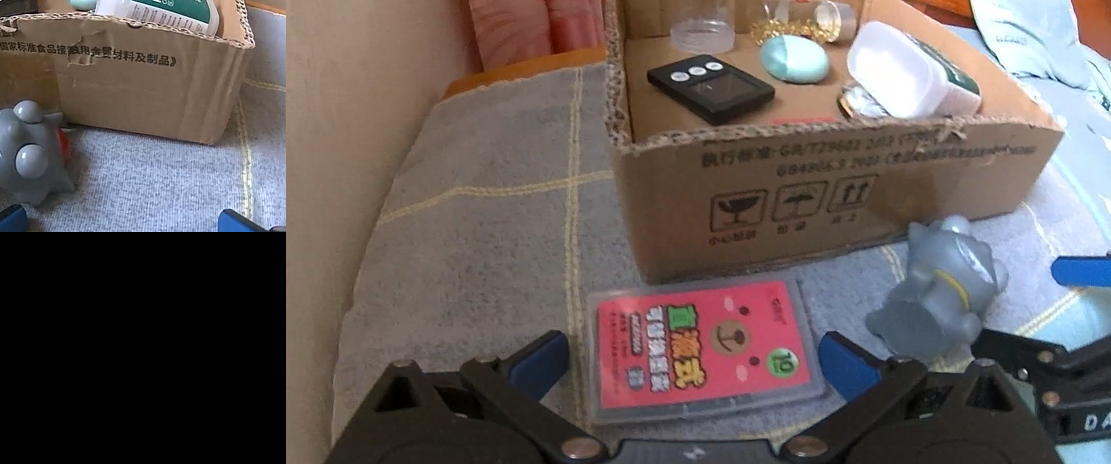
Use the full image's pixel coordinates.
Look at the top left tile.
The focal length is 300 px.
Where along the depth axis is the box at (94,76), counting from the camera, in cm? Reply in plain English.
The range from the camera to the box at (94,76) is 15.1 cm.
Where along the depth axis is the spot at (279,49), counting from the camera, in cm? Reply in plain English.
The range from the camera to the spot at (279,49) is 28.3 cm.
Where along the depth axis is the spot at (64,18), counting from the camera, in cm? Reply in plain English.
The range from the camera to the spot at (64,18) is 12.9 cm.
Where along the depth axis is the spot at (207,133), counting from the camera, in cm? Reply in plain English.
The range from the camera to the spot at (207,133) is 17.2 cm.
Where along the depth axis is the spot at (222,114), counting from the camera, in cm? Reply in plain English.
The range from the camera to the spot at (222,114) is 15.9 cm.
Where along the depth axis is the spot at (8,101), counting from the camera, in cm? Reply in plain English.
The range from the camera to the spot at (8,101) is 17.3 cm.
Find the depth of the spot at (206,115). Answer in cm. Reply in plain English.
From the lens, the spot at (206,115) is about 16.1 cm away.
Give me the range from the camera to the spot at (5,180). Answer in cm. Reply in plain English.
In camera coordinates, the spot at (5,180) has a depth of 12.9 cm.
